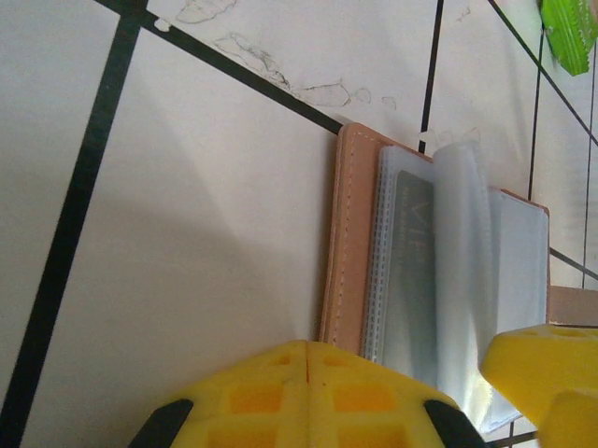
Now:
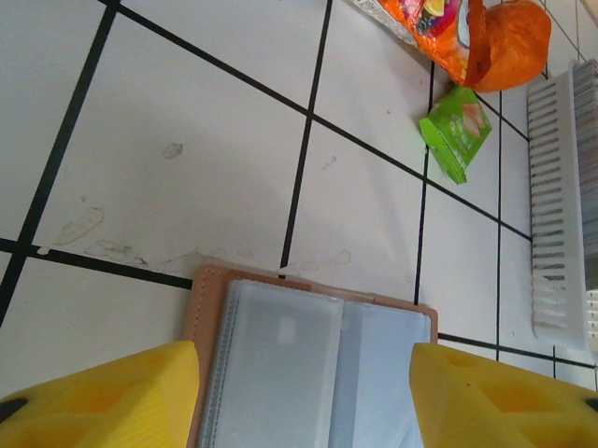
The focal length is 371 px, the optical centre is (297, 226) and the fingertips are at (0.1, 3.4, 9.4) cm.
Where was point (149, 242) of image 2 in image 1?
[291, 55]
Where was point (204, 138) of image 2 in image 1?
out of view
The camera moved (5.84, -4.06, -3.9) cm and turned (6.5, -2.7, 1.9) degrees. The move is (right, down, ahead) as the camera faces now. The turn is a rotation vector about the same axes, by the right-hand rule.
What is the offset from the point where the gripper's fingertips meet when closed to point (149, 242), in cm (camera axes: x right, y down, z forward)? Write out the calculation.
Same point in image 1: (291, 55)
Lens distortion: small
With the camera's turn undone = (291, 55) rotated by (-6.5, 2.7, -1.9) degrees = (304, 104)
Parallax in x = 304 - 149 = 155 px
Pixels from centre = 304 - 297 = 7 px
Depth = (focal length × move right - pixels from centre × move ahead) / parallax = (371 × 5.84 - 7 × (-3.9)) / 155 = (2166.64 - (-27.3)) / 155 = 2193.94 / 155 = 14.2 cm
Right of the camera = (x - centre x) × depth / focal length = (149 - 297) × 14.2 / 371 = -5.7 cm
Down from the camera = (y - centre y) × depth / focal length = (242 - 226) × 14.2 / 371 = 0.6 cm
From the fingertips = (right, down, depth) - fingertips = (-5.7, 0.6, 14.2) - (0.1, 3.4, 9.4) = (-5.8, -2.8, 4.8) cm
Between the fingers? no
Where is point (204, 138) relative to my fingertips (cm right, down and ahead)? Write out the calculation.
Same point in image 1: out of view, so can't triangulate
Depth ≈ 16.0 cm
Right of the camera = (x - centre x) × depth / focal length = (204 - 297) × 16.0 / 371 = -4.0 cm
Down from the camera = (y - centre y) × depth / focal length = (138 - 226) × 16.0 / 371 = -3.8 cm
From the fingertips = (right, down, depth) - fingertips = (-4.0, -3.8, 16.0) - (0.1, 3.4, 9.4) = (-4.1, -7.2, 6.6) cm
Between the fingers? no
